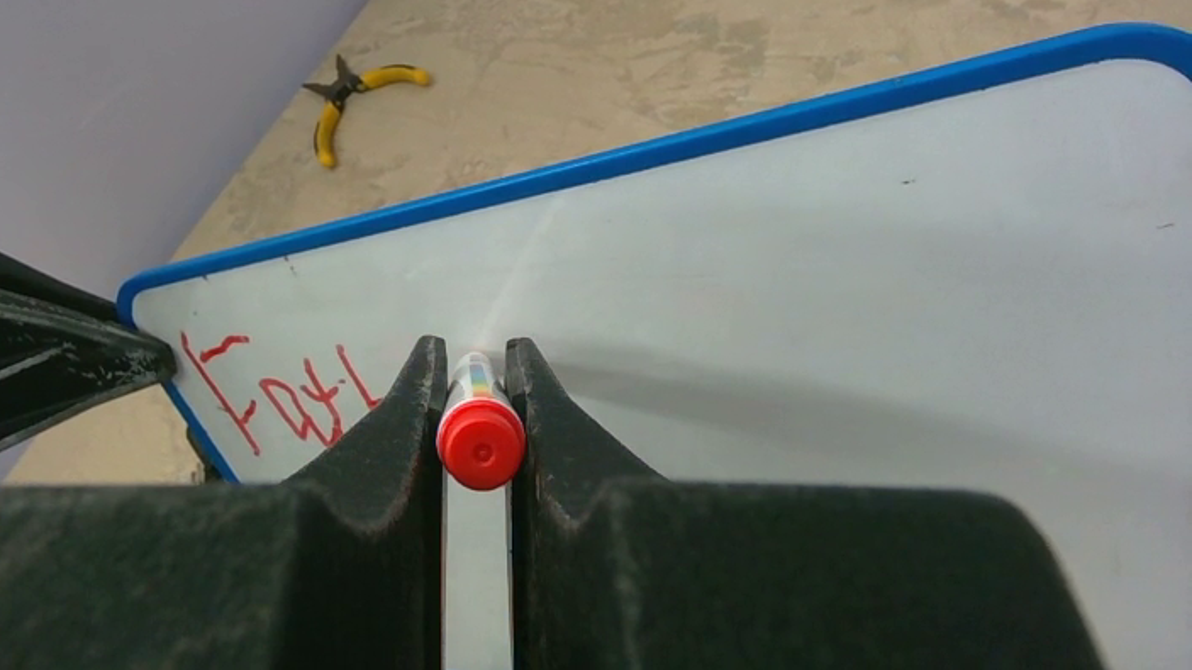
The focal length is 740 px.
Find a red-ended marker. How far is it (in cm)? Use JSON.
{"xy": [480, 426], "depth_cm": 9.4}
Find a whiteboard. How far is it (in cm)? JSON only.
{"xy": [870, 302], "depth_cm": 16.8}
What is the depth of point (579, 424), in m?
0.10
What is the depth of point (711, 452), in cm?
20.3
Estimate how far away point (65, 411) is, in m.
0.24
